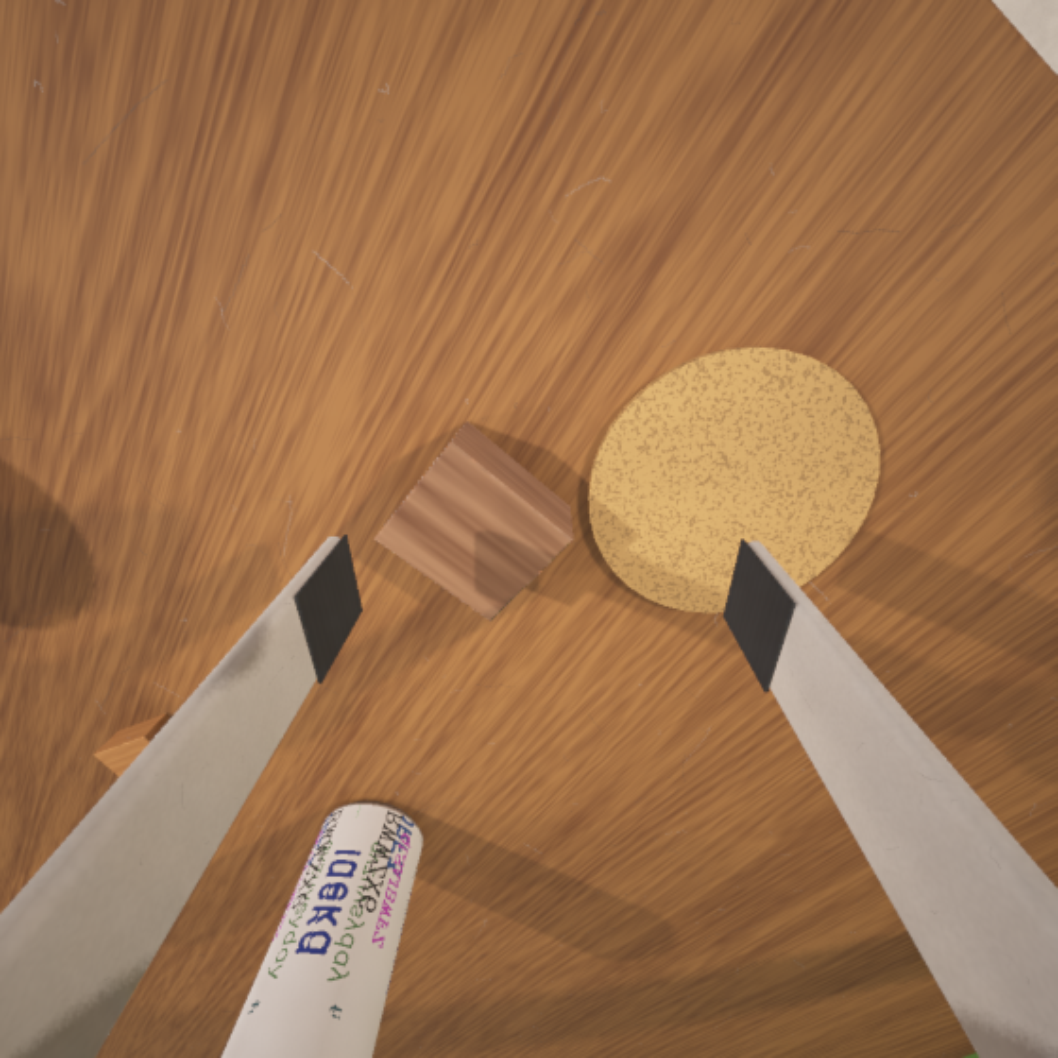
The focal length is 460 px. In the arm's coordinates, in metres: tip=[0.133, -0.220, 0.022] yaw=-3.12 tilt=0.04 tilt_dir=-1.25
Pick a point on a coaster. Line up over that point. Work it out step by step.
Coaster: pixel (732, 473)
Going straight down, the gripper lands at: (542, 528)
Gap right in the picture ~ 0.063 m
Gap up in the picture ~ 0.010 m
Picture right, in the arm's axes = (cos(yaw), sin(yaw)) = (cos(-3.12), sin(-3.12)) = (-1.000, -0.022)
Picture up, in the arm's axes = (-sin(yaw), cos(yaw)) = (0.022, -1.000)
Move = gap right * picture right + gap up * picture up = 0.063 * (-1.000, -0.022) + 0.010 * (0.022, -1.000) = (-0.063, -0.011) m
New position = tip + move = (0.133, -0.220) + (-0.063, -0.011) = (0.070, -0.231) m
Distance to move = sqrt((-0.063)**2 + (-0.011)**2) = 0.064 m
Lined up before moving (within 0.02 m)? 0.064 >= 0.02, so no
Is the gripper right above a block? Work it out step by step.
Block: pixel (478, 524)
Going straight down, the gripper lands at: (542, 528)
Gap right in the picture ~ -0.019 m
Gap up in the picture ~ 0.001 m
Picture right, in the arm's axes = (cos(yaw), sin(yaw)) = (cos(-3.12), sin(-3.12)) = (-1.000, -0.022)
Picture up, in the arm's axes = (-sin(yaw), cos(yaw)) = (0.022, -1.000)
Move = gap right * picture right + gap up * picture up = -0.019 * (-1.000, -0.022) + 0.001 * (0.022, -1.000) = (0.019, -0.001) m
New position = tip + move = (0.133, -0.220) + (0.019, -0.001) = (0.152, -0.221) m
Distance to move = sqrt(0.019**2 + (-0.001)**2) = 0.019 m
Lined up (within 0.02 m)? 0.019 < 0.02, so yes
